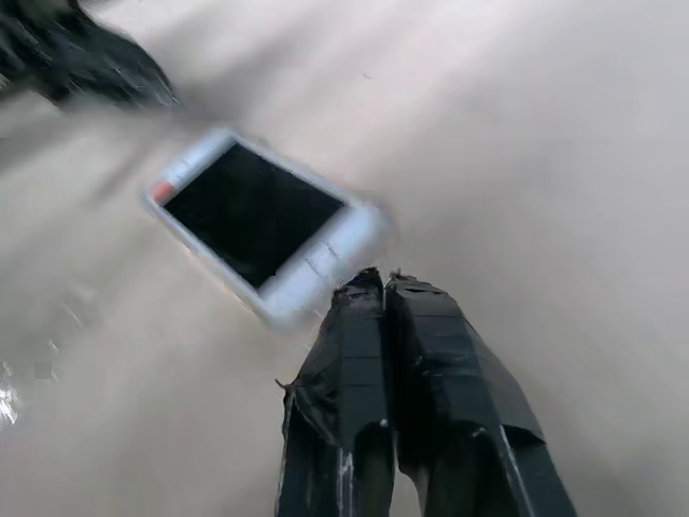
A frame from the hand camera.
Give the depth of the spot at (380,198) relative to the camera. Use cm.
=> I'd say 16.2 cm.
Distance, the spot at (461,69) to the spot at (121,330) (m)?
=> ~0.182 m
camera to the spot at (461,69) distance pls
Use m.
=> It's roughly 0.186 m from the lens.
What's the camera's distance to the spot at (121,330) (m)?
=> Maybe 0.171 m.
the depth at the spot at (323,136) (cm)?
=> 19.9 cm from the camera.
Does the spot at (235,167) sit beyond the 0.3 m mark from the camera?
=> no
